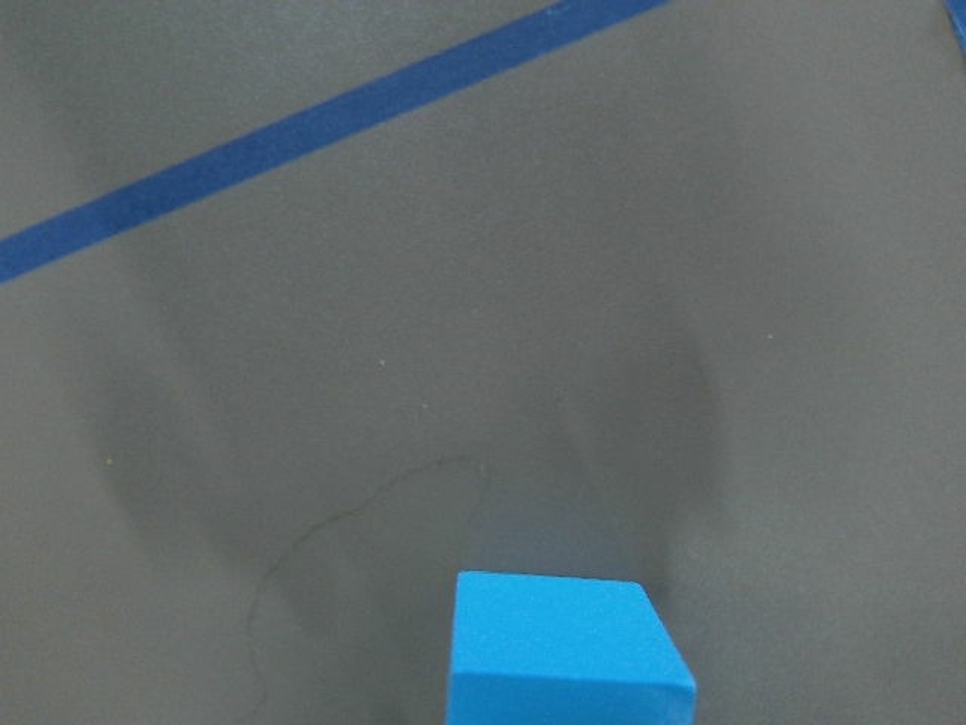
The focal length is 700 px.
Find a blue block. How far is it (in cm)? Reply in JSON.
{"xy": [554, 650], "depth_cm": 13.9}
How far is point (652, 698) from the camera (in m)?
0.129
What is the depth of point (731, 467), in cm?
18.4
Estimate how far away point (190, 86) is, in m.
0.175
